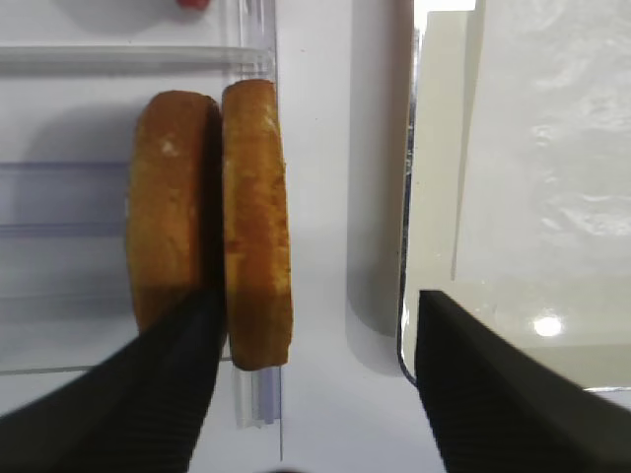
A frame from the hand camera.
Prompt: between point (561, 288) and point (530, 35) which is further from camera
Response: point (561, 288)

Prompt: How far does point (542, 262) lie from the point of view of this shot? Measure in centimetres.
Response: ~24.5 centimetres

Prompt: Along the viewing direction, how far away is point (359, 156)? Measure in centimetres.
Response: ~22.5 centimetres

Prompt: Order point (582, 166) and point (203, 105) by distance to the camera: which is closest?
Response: point (203, 105)

